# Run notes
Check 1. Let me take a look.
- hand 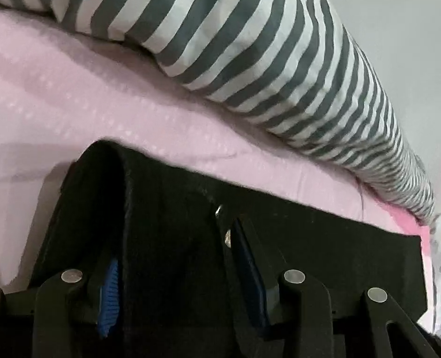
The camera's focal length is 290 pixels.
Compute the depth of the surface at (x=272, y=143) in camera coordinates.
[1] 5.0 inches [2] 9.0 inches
[2]

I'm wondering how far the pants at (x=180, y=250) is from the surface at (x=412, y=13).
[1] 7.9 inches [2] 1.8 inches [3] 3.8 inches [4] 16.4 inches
[4]

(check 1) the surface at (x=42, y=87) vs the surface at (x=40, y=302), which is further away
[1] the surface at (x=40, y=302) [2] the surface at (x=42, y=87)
[2]

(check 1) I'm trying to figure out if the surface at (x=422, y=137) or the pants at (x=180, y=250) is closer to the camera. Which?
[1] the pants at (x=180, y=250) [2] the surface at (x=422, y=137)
[1]

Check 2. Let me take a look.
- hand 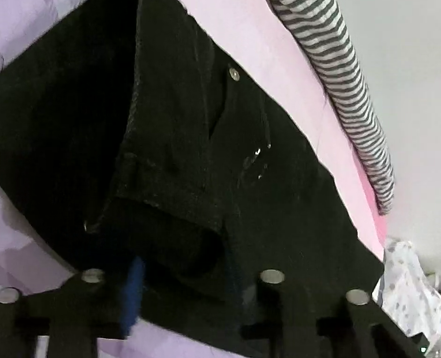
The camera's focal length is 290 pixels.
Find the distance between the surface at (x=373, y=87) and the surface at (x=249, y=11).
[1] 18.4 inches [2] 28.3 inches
[1]

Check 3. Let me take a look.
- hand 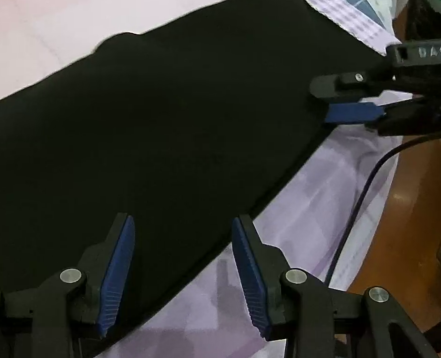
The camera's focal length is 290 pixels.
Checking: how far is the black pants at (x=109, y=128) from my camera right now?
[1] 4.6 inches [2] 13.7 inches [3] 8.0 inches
[3]

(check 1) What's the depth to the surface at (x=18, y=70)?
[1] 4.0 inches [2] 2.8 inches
[1]

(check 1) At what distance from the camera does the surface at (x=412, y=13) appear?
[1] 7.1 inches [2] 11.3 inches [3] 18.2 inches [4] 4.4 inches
[2]

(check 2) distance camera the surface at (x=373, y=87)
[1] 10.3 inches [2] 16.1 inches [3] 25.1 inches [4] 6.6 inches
[3]

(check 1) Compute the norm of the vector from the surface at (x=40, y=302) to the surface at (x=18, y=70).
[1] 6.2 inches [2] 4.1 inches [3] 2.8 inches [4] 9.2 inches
[2]

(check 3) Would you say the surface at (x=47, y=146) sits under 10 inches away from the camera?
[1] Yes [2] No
[1]

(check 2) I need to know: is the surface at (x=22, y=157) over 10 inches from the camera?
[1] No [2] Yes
[1]

